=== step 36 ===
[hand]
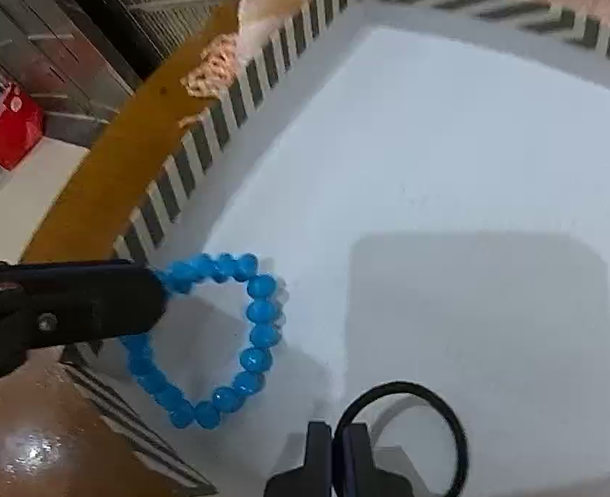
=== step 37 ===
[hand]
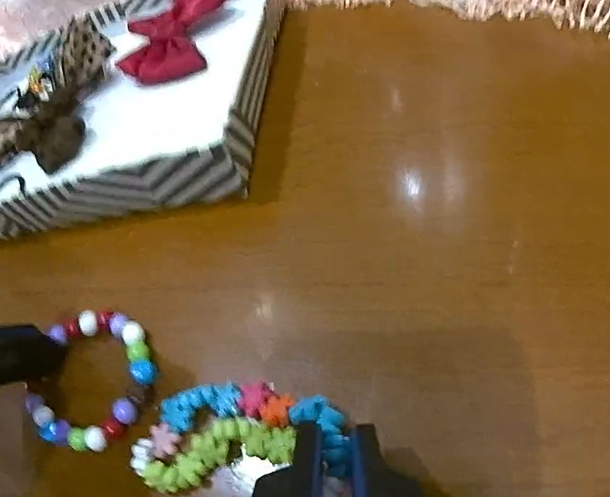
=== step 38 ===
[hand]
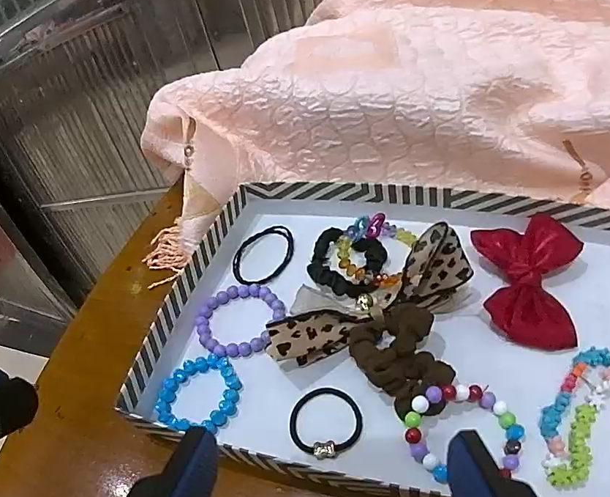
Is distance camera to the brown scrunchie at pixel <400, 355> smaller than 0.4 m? yes
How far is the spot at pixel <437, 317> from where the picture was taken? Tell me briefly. 0.293 m or so.
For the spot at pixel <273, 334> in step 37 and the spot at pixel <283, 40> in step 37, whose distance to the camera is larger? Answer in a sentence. It would be the spot at pixel <283, 40> in step 37.
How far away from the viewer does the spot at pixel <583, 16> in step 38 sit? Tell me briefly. About 0.396 m.
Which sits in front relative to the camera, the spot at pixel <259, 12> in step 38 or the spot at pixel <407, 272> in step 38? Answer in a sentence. The spot at pixel <407, 272> in step 38 is in front.
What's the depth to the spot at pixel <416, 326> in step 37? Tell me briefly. Approximately 0.153 m.
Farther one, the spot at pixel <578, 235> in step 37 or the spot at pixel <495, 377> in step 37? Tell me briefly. the spot at pixel <578, 235> in step 37
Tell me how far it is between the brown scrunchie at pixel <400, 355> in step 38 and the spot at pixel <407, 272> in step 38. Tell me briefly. Looks like 0.054 m.
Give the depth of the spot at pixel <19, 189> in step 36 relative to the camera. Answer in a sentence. Its depth is about 1.959 m.
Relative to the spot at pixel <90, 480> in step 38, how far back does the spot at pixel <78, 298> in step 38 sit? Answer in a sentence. It's 1.167 m deeper.
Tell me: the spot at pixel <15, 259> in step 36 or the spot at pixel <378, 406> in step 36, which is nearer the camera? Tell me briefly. The spot at pixel <378, 406> in step 36, I think.
